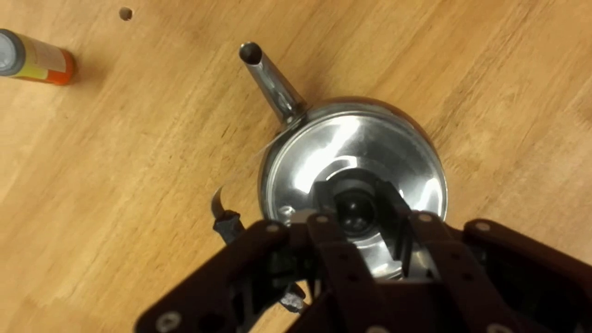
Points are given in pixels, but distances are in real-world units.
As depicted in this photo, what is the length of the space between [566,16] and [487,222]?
0.671 ft

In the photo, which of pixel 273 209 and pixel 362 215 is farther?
pixel 273 209

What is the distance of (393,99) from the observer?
24.9 centimetres

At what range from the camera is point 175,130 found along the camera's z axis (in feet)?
0.849

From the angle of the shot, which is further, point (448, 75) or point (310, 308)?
point (448, 75)

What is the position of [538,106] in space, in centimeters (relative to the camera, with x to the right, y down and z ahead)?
(17.4, -4.5, 24.5)

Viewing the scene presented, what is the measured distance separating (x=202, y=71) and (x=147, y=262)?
0.521 feet

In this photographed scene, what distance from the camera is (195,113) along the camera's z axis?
25.6cm

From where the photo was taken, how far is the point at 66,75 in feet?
0.807

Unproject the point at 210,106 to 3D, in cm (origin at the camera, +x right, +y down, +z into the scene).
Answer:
(-6.5, -4.7, 25.5)

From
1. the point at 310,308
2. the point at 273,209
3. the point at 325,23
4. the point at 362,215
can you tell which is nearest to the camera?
the point at 310,308

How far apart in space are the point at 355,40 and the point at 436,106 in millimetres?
75

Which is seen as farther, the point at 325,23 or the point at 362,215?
the point at 325,23

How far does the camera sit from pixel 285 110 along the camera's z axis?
185mm

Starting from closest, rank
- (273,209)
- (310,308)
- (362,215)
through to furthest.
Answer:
(310,308) → (362,215) → (273,209)

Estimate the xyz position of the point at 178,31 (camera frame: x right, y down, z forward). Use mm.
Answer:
(-87, -100, 248)

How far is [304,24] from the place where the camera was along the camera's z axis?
244mm

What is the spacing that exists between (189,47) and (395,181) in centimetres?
17.8

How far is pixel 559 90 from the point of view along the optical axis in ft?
0.797

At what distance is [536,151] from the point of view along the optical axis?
25.0 centimetres

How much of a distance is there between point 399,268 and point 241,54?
5.52 inches

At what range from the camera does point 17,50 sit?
202 mm
